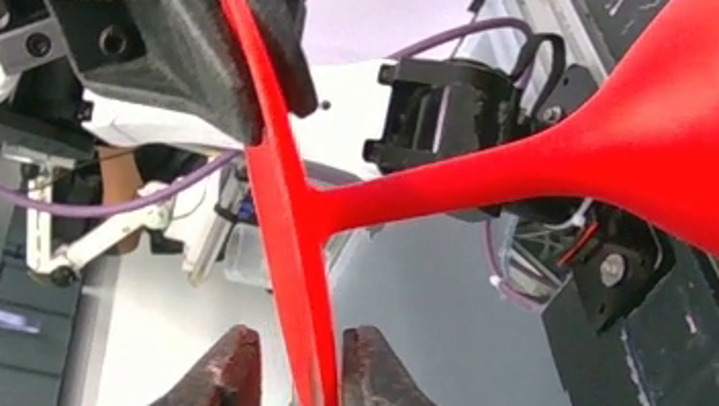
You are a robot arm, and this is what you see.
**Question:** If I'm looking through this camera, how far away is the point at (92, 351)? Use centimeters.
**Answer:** 259.1 cm or so.

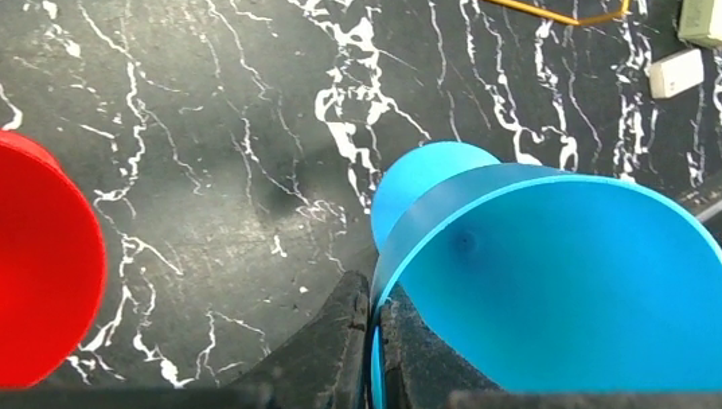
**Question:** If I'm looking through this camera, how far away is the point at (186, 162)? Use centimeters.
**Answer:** 35.1 cm or so.

